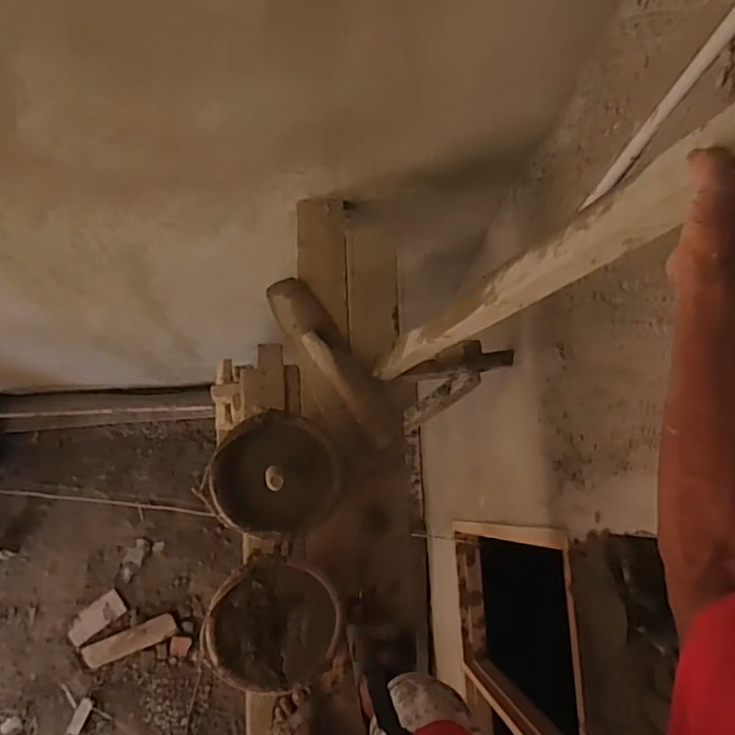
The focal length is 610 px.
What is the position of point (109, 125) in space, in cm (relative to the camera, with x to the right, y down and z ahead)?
(-51.2, -46.6, 129.5)

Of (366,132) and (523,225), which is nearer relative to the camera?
(366,132)

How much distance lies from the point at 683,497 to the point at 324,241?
1265 millimetres

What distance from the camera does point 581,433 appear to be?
1160 millimetres

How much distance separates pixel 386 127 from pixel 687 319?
980 mm

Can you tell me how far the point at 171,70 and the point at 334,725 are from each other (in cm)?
130.6

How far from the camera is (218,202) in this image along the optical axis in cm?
157.5

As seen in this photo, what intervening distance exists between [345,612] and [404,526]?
0.769 ft

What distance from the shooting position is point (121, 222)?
1614 mm

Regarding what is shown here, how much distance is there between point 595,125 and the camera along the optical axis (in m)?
1.113

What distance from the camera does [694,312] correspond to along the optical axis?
17.80 inches

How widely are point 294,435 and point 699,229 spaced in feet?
2.959

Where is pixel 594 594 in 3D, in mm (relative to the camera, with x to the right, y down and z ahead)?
(429, 435, 1082)

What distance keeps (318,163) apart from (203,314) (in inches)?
51.50

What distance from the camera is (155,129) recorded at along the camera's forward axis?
1317mm

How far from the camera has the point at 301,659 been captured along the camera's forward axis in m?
1.115

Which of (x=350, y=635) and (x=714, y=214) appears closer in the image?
(x=714, y=214)

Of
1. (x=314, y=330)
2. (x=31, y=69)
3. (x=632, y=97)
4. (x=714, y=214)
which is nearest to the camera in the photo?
(x=714, y=214)

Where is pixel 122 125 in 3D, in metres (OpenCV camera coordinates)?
(-0.488, -0.468, 1.296)

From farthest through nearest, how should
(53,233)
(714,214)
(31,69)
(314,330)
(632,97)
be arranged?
(53,233) > (314,330) > (31,69) > (632,97) > (714,214)

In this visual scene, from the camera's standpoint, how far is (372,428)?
1352 mm

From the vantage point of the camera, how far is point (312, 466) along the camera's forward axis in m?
1.229

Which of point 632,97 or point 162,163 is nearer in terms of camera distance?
point 632,97
